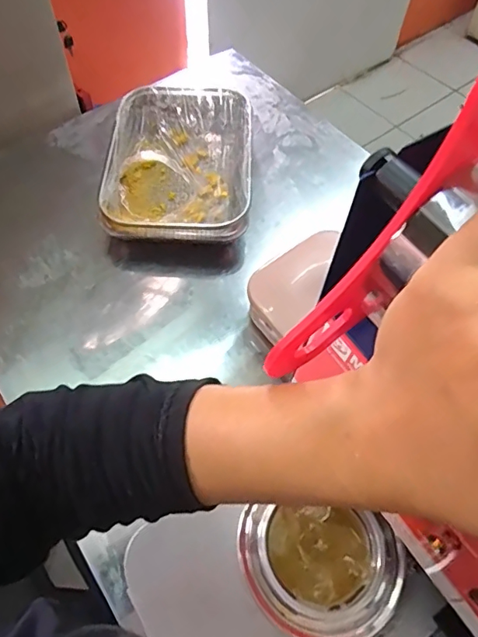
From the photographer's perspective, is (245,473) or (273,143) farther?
(273,143)

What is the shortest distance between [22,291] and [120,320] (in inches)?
5.36

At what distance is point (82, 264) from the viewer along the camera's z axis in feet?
2.28

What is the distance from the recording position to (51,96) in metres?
0.98

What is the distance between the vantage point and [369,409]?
0.17 meters

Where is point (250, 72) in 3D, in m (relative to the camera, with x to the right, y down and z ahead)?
(0.023, -0.473, 0.909)

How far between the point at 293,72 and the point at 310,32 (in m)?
0.16

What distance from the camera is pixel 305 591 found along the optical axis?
0.38 m

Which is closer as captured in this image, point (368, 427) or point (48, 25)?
point (368, 427)

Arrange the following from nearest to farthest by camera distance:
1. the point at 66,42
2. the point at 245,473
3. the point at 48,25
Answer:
the point at 245,473 < the point at 48,25 < the point at 66,42

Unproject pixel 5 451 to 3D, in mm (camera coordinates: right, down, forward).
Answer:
(-118, 66, 254)

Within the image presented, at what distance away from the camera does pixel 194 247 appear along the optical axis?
72.6cm

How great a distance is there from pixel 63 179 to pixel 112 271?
0.19 m

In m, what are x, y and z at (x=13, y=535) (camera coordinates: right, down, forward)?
(-0.102, 0.097, 0.231)

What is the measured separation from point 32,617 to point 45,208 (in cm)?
52.7

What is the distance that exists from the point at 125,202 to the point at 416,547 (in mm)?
511

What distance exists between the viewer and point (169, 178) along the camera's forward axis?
0.76m

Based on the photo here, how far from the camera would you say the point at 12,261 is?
2.216ft

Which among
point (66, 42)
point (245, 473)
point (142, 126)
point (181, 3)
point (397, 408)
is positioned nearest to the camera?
point (397, 408)

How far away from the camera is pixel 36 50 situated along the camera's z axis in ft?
3.04

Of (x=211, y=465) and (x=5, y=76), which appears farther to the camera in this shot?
(x=5, y=76)

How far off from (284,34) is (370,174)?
74.38 inches

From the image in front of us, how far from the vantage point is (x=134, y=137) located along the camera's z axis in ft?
2.37
